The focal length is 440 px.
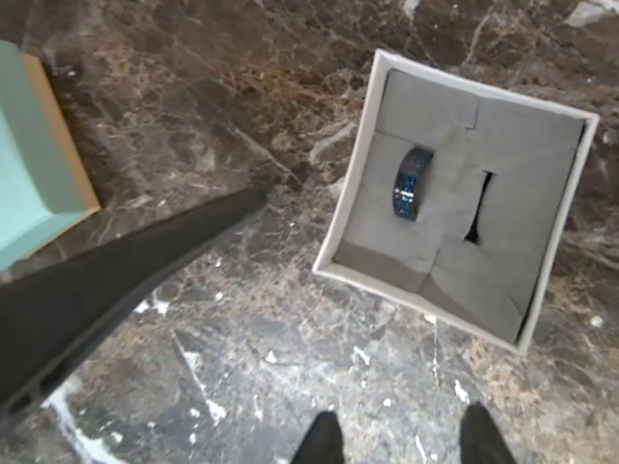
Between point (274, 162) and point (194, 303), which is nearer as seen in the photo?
point (274, 162)

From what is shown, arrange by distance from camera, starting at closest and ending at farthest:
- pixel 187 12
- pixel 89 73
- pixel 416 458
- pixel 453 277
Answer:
1. pixel 453 277
2. pixel 416 458
3. pixel 187 12
4. pixel 89 73

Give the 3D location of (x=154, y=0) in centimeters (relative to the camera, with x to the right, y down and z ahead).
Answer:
(-6.8, -9.8, 20.8)

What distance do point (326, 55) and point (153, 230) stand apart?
11.1 cm

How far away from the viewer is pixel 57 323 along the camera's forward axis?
0.088 m

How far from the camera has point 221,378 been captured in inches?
8.26

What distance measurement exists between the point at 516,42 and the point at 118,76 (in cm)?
17.6

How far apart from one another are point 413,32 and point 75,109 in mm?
161

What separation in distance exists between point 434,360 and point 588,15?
0.136 metres

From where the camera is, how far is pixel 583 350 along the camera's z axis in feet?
0.495

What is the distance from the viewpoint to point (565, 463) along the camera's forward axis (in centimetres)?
15.7

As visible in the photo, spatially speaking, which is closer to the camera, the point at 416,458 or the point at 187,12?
the point at 416,458

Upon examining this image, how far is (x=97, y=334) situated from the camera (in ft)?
0.355

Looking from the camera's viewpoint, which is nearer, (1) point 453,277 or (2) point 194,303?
(1) point 453,277

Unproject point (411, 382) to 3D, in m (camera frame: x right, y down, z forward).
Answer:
(0.042, 0.055, 0.177)

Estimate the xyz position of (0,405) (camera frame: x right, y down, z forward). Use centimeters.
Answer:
(-4.6, 2.4, 8.2)

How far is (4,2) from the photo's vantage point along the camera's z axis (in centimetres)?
24.0

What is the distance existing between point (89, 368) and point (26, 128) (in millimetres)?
104

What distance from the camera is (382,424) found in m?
0.183

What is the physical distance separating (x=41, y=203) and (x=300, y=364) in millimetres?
119

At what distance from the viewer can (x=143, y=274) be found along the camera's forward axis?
9.6cm

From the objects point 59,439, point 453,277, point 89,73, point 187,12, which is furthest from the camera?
point 59,439

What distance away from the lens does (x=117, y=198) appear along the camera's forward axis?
0.223 meters
